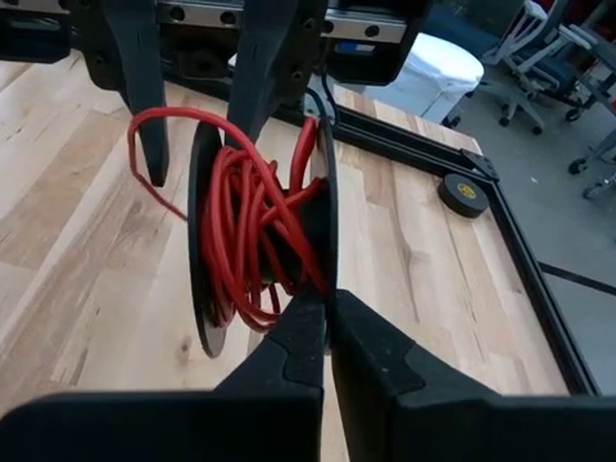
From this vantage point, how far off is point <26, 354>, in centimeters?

I'd say 27.5 centimeters.

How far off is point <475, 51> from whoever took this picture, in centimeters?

Close to 240.2 centimeters.

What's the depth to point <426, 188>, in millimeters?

Depth: 634 millimeters.

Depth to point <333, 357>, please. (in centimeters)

That's 9.3 centimeters.

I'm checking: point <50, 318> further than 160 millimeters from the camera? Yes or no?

yes

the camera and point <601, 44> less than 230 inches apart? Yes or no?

yes

